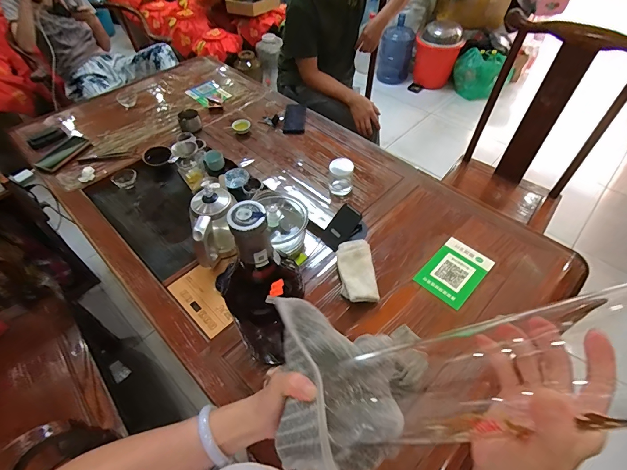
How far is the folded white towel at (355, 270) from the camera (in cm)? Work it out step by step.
Endpoints: (350, 240), (361, 302)
Actual size ≈ 14.8 cm
Size in the image = √((361 − 350)² + (302 − 240)²) = 63 px
Focal length ≈ 340 px
Depth = focal length × actual size ÷ size in the image = 340 × 14.8 ÷ 63 = 79.9 cm
